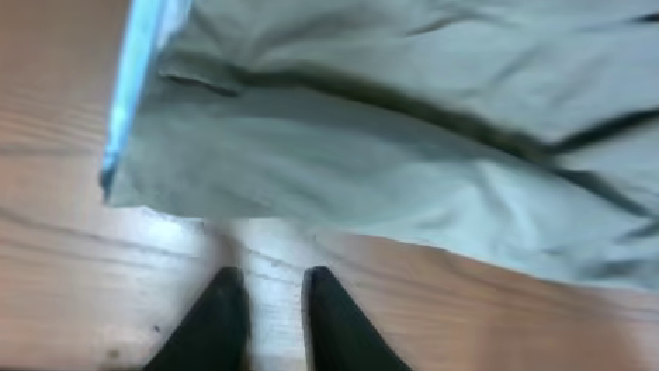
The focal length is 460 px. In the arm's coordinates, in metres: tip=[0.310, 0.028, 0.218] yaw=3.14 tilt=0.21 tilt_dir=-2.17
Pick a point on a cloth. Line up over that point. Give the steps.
Cloth: pixel (416, 59)
Going straight down, the gripper lands at: (232, 89)
Gap right in the picture ≈ 0.129 m
Gap up in the picture ≈ 0.018 m
Picture right, in the arm's axes = (cos(yaw), sin(yaw)) = (cos(3.14), sin(3.14)) = (-1.000, 0.002)
Picture up, in the arm's axes = (-sin(yaw), cos(yaw)) = (-0.002, -1.000)
Move = gap right × picture right + gap up × picture up = 0.129 × (-1.000, 0.002) + 0.018 × (-0.002, -1.000) = (-0.129, -0.018) m
Goal = tip + move = (0.310, 0.028) + (-0.129, -0.018) = (0.181, 0.010) m
Distance to move = √((-0.129)² + (-0.018)²) = 0.130 m
Lined up already (within 0.02 m)? 0.130 ≥ 0.02, so no
